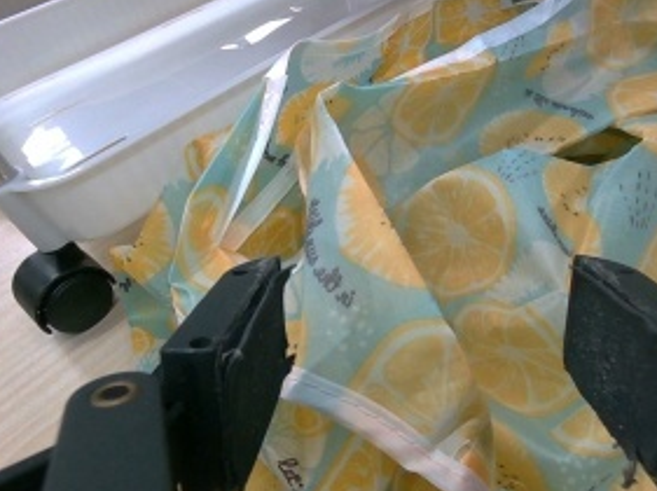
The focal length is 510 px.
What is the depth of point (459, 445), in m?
0.119
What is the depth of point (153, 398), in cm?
6.2
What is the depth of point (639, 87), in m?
0.209
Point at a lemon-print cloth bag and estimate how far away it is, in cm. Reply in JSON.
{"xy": [473, 209], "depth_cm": 17.7}
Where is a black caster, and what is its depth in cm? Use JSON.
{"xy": [59, 288], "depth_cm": 21.2}
